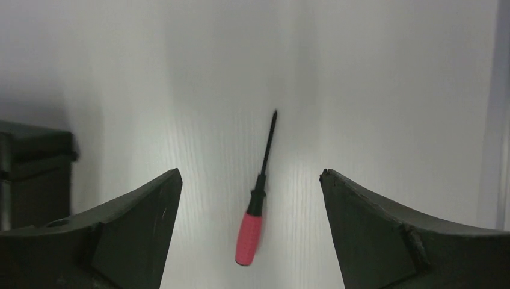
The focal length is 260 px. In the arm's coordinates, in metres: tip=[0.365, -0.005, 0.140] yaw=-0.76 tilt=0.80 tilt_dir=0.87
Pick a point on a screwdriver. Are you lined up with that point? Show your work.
Screwdriver: at (248, 236)
Spot straight below the gripper: (260, 149)
Gap right in the image ≈ -0.012 m
Gap up in the image ≈ -0.095 m
Image right, in the arm's axes = (cos(yaw), sin(yaw)) = (cos(-0.76), sin(-0.76)) = (0.725, -0.689)
Image up, in the arm's axes = (-sin(yaw), cos(yaw)) = (0.689, 0.725)
Move = gap right * image right + gap up * image up = -0.012 * (0.725, -0.689) + (-0.095) * (0.689, 0.725) = (-0.074, -0.061) m
New position = tip + move = (0.365, -0.005) + (-0.074, -0.061) = (0.291, -0.066) m
Length of the move = sqrt((-0.074)^2 + (-0.061)^2) = 0.096 m
Lined up (within 0.02 m)? 0.096 >= 0.02, so no
